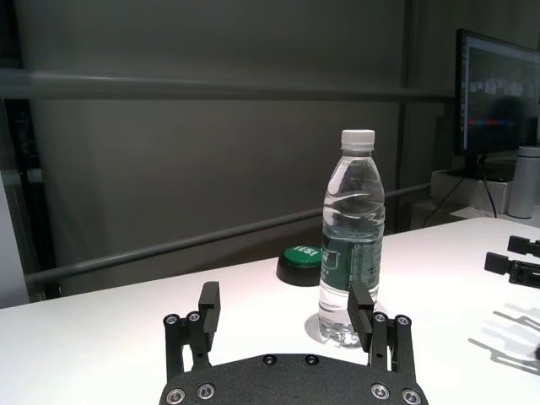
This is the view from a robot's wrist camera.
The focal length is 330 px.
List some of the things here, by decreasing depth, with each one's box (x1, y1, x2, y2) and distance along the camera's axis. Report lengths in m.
white box: [430, 170, 512, 213]; 1.175 m
gray thermos bottle: [508, 147, 540, 219]; 1.018 m
green push button: [284, 246, 321, 267]; 0.489 m
clear plastic water bottle: [319, 130, 385, 348]; 0.315 m

